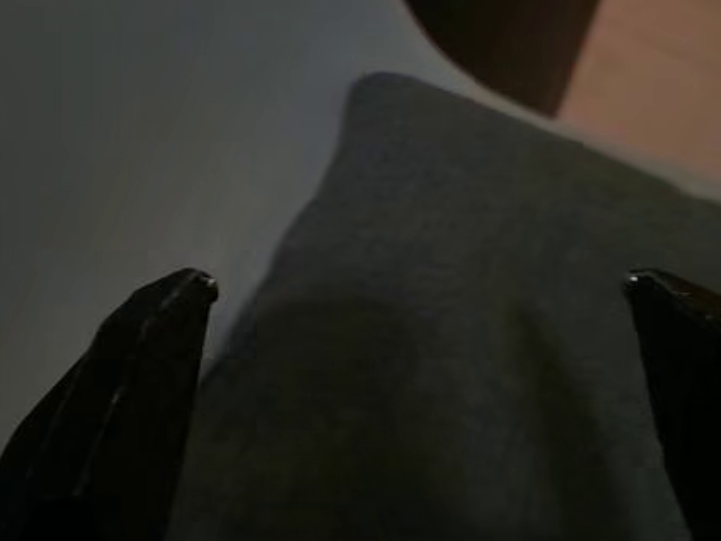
The pillow at (502, 375) is at a depth of 170mm.
Point (354, 402) lies at roughly 167mm from the camera.
The vector from the pillow at (502, 375) to point (354, 402) has a length of 37mm.
